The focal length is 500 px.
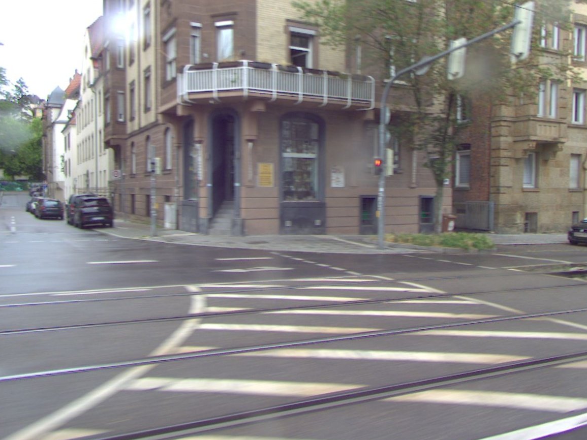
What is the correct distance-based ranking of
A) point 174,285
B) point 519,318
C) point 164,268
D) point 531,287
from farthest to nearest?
point 164,268, point 531,287, point 174,285, point 519,318

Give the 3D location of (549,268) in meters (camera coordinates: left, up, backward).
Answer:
(-6.16, -1.10, -12.57)

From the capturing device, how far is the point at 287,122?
2385cm

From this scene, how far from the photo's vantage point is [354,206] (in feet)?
69.3

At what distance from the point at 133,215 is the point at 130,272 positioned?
820 inches

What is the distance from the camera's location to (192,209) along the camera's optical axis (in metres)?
19.8

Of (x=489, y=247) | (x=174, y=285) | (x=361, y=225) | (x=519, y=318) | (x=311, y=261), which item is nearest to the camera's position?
(x=519, y=318)

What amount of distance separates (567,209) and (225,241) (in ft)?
69.9

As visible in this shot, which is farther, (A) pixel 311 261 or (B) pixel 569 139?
(B) pixel 569 139

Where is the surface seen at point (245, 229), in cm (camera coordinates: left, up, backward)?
(179, -35, -1839)

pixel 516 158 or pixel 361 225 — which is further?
pixel 516 158

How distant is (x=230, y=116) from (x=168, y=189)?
515cm

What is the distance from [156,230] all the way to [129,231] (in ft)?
3.43

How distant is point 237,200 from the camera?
1847cm

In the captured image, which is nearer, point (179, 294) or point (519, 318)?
point (519, 318)

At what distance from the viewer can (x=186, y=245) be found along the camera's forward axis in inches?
582

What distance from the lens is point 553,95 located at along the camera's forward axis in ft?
85.7

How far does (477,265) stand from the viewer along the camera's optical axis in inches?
475

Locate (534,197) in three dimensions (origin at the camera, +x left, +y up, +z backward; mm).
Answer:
(-12505, 1133, -26960)

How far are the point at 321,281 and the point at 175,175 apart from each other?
1423cm

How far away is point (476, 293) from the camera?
8370mm

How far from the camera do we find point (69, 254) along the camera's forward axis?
39.2ft

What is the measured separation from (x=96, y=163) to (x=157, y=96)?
78.5ft
